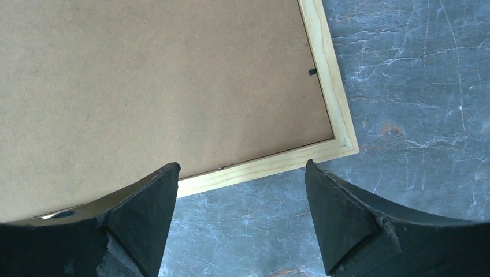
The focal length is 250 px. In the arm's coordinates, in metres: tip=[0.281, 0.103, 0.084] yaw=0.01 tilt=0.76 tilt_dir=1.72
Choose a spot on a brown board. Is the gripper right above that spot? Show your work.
Brown board: pixel (148, 83)
Where the gripper would land: (253, 147)
Gap right in the image ≈ -0.094 m
Gap up in the image ≈ 0.057 m
Image right, in the arm's axes = (cos(yaw), sin(yaw)) = (cos(0.01), sin(0.01)) = (1.000, 0.010)
Image up, in the arm's axes = (-sin(yaw), cos(yaw)) = (-0.010, 1.000)
Move = gap right * image right + gap up * image up = -0.094 * (1.000, 0.010) + 0.057 * (-0.010, 1.000) = (-0.095, 0.056) m
New position = tip + move = (0.281, 0.103) + (-0.095, 0.056) = (0.186, 0.159) m
Distance to move = sqrt((-0.095)^2 + 0.056^2) = 0.110 m
Lined up (within 0.02 m)? 0.110 >= 0.02, so no
